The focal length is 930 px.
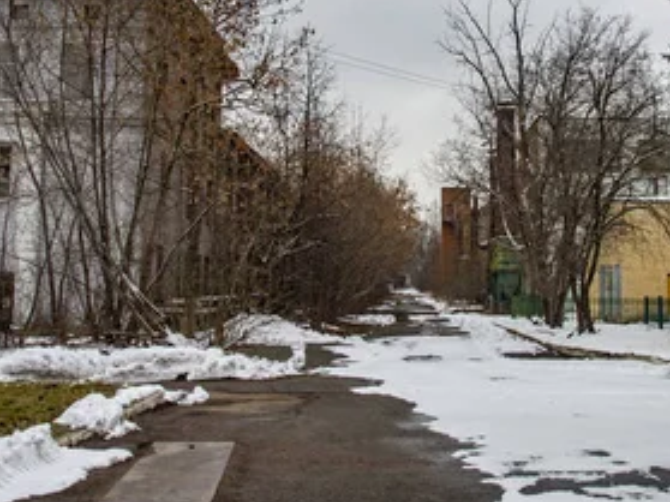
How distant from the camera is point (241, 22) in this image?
70.0 feet

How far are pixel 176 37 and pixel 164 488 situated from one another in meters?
15.5

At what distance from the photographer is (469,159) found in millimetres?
36405

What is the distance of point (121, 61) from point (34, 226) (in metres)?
9.70

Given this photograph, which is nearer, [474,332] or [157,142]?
[157,142]

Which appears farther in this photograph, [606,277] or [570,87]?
[606,277]

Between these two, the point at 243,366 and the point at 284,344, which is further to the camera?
the point at 284,344

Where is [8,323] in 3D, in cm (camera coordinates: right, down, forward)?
(-917, 197, 2733)

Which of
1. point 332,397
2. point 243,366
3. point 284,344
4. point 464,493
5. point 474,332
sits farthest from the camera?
point 474,332

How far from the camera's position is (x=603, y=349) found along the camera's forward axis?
22518 mm

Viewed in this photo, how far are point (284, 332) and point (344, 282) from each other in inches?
319

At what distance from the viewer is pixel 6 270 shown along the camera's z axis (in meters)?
29.4

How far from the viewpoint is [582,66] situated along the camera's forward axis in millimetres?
30342

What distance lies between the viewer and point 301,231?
3250 centimetres

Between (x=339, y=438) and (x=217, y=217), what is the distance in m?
15.5

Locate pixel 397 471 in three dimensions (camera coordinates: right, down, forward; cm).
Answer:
(54, 185, 799)

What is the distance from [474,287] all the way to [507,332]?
40.0 metres

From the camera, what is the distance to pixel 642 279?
43.4 m

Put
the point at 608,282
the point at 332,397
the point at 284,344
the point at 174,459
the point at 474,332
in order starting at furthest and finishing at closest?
the point at 608,282 → the point at 474,332 → the point at 284,344 → the point at 332,397 → the point at 174,459

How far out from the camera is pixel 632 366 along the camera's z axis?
18.9 m

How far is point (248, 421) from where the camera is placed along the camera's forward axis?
11117 mm

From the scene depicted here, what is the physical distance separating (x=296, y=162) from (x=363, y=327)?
450 inches

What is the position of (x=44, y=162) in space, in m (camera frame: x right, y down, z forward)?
(-7.16, -2.24, 23.52)
